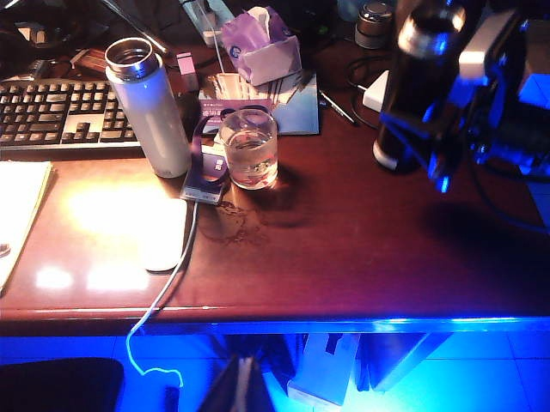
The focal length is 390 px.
Query: Give the depth of the black thermos at 412,95 relative to the camera.
Result: 0.401 m
Query: quick check: the black thermos at 412,95 left or right of the tool tip
Result: right
